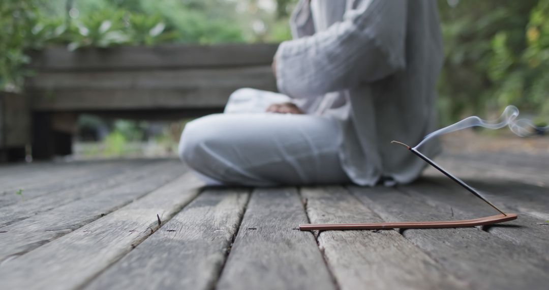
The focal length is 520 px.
Question: From where this photo was taken, how far away is the wooden incense holder at pixel x=423, y=223? No need to be exact.
Answer: 59 centimetres or so.

Question: Is the surface at x=314, y=62 out past 34 centimetres from the camera?
Answer: yes

Question: Tell me: the surface at x=382, y=127 or the incense stick at pixel x=449, y=175, which is nearer the camera?
Answer: That's the incense stick at pixel x=449, y=175.

Question: Looking at this photo, what's the depth of the surface at x=377, y=153? No need to be exact.
Answer: 85 centimetres from the camera.

Question: How far into the scene is the surface at x=415, y=117, counting from the camera? No need to be exact.
Answer: About 86 centimetres.

Question: Distance from the incense stick at pixel x=449, y=175 to the wooden incense holder at pixel x=423, y=223? No need to be exact.
Answer: I get 6 centimetres.

